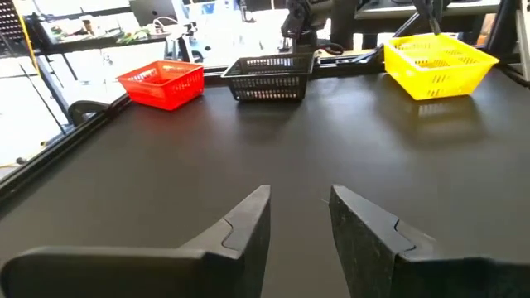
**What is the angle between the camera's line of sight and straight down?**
approximately 56°

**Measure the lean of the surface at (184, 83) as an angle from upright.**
approximately 8°

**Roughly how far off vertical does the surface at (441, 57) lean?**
approximately 6°

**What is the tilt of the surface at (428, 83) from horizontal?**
approximately 78°

